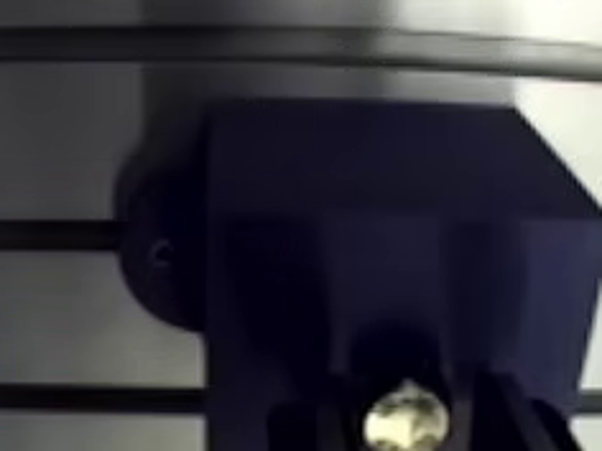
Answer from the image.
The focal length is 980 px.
The camera is separated from point (x=304, y=70) by 0.23 m.
Out of point (x=521, y=3) and the block at pixel (x=389, y=238), closest to the camera is the block at pixel (x=389, y=238).
The Euclidean distance from the block at pixel (x=389, y=238) to point (x=70, y=426) measures 0.14 m.
Looking through the camera, point (x=302, y=169) is about 0.19 m away.
